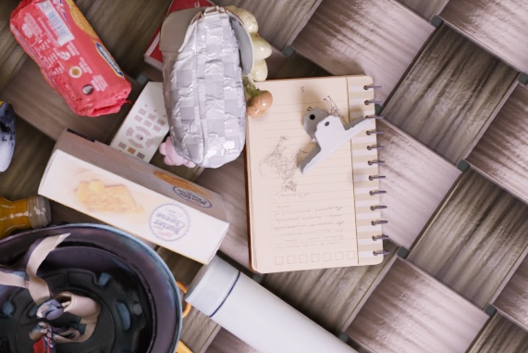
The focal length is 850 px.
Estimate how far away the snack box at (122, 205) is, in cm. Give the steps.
Opposite edges: (48, 159), (224, 236)
Real span ≈ 21.7 cm
Span in the image = √((224 − 48)² + (236 − 159)²) = 192 px
Distance from the camera = focal length × real span / span in the image = 850 × 21.7 / 192 = 96.1 cm
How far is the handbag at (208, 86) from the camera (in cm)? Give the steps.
Opposite edges: (215, 6), (215, 168)
Real span ≈ 17.7 cm
Span in the image = 168 − 6 = 162 px
Distance from the camera = focal length × real span / span in the image = 850 × 17.7 / 162 = 92.9 cm
